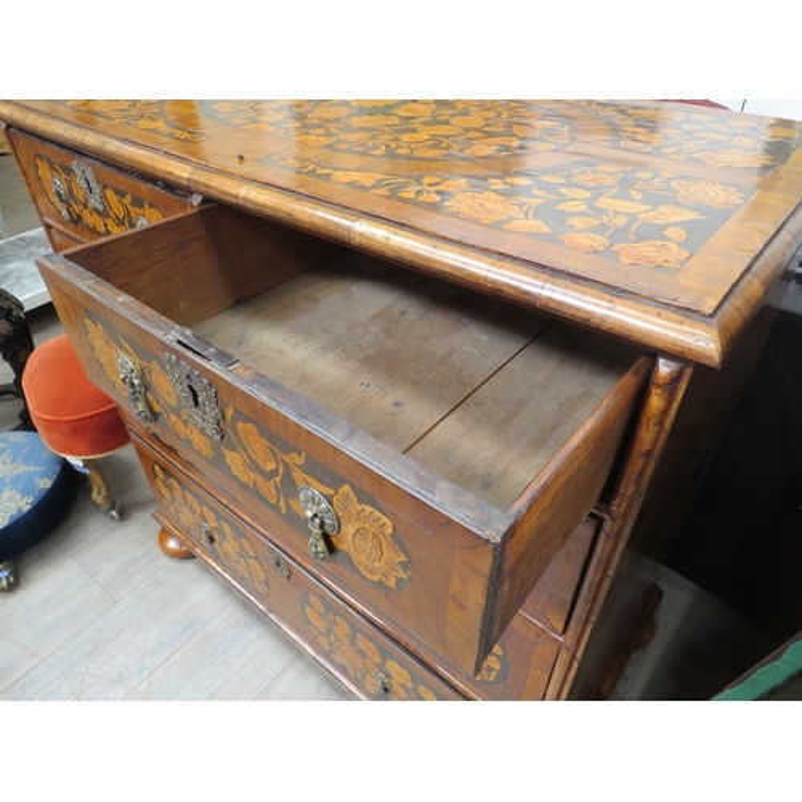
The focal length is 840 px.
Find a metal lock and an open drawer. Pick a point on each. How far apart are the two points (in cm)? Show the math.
Metal lock: at (194, 395), depth ≈ 64.1 cm
Open drawer: at (356, 413), depth ≈ 70.5 cm
Difference in the image plane ≈ 12.1 cm
Depth difference = 70.5 − 64.1 = 6.4 cm
Distance = √(difference in the image plane² + depth difference²) = √(12.1² + 6.4²) = 13.7 cm
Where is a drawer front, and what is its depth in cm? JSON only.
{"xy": [329, 462], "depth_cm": 54.9}
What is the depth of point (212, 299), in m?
0.827
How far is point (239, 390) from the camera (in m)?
0.581
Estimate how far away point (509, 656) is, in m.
0.773
